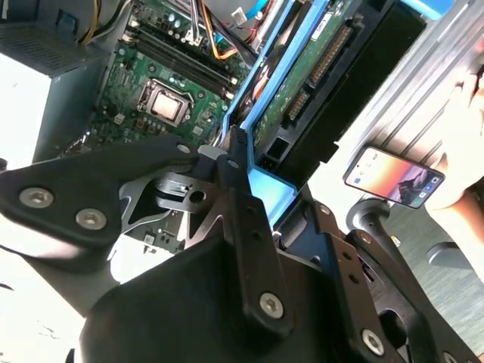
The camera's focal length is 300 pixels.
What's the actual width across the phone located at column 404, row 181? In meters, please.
0.076

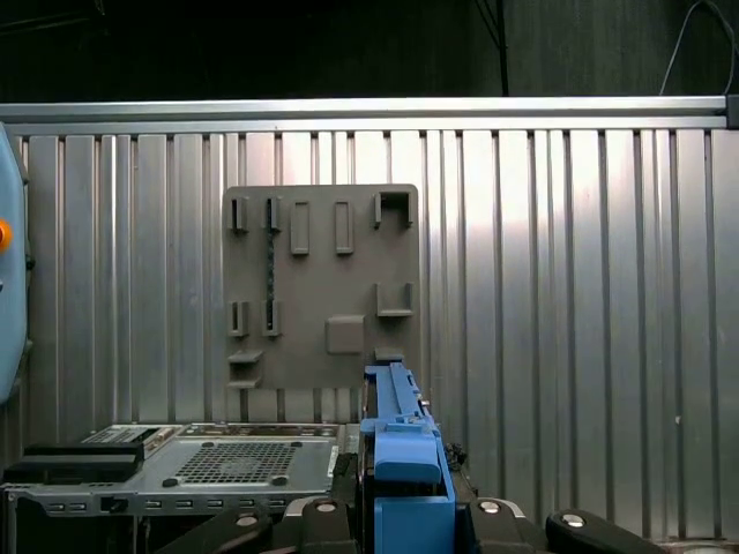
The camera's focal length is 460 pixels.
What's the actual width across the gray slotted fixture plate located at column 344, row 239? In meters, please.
0.206

